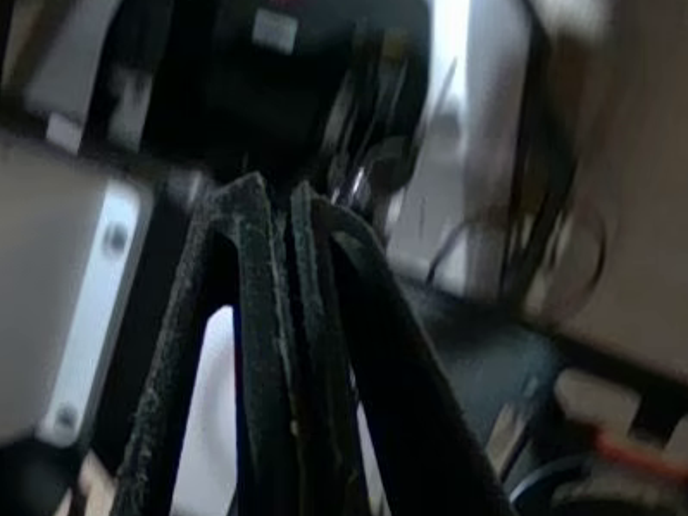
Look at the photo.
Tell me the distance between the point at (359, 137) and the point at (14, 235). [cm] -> 61.2 centimeters.
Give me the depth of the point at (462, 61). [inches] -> 38.3 inches.
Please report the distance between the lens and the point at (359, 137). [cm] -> 102.4 centimeters.
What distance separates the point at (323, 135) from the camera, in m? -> 1.034 meters.
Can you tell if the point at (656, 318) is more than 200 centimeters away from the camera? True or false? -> False.
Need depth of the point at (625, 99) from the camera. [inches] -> 45.7 inches.
